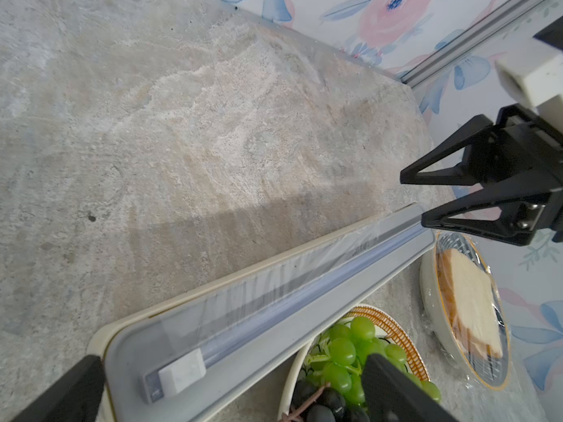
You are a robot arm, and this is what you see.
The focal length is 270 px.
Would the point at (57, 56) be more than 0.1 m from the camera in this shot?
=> Yes.
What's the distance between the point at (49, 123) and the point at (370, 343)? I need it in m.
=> Best guess: 0.277 m.
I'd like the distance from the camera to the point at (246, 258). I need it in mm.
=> Approximately 229 mm.
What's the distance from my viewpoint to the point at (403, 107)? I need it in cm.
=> It's about 61.8 cm away.
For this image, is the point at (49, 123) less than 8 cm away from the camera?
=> No.
